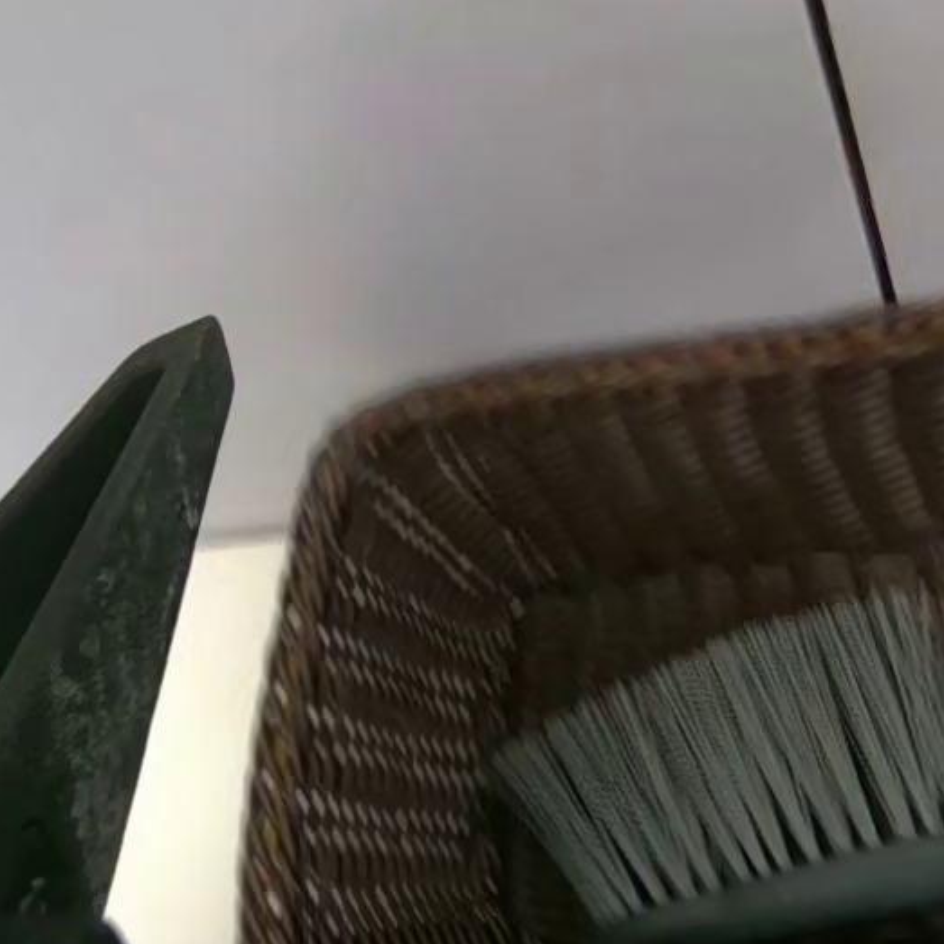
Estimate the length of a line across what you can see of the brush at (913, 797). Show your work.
True size ≈ 7.6 cm
Opposite edges: (909, 915), (920, 592)
Size in pixels = √((920 - 909)² + (915 - 592)²) = 323 px
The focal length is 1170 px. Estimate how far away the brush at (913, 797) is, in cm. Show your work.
Depth = focal length · true size / size in pixels = 1170 · 7.6 / 323 = 27.5 cm
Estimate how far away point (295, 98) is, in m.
0.283
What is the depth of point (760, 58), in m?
0.261
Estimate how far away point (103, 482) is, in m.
0.095
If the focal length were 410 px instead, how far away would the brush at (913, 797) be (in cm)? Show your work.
Depth = focal length · true size / size in pixels = 410 · 7.6 / 323 = 9.6 cm
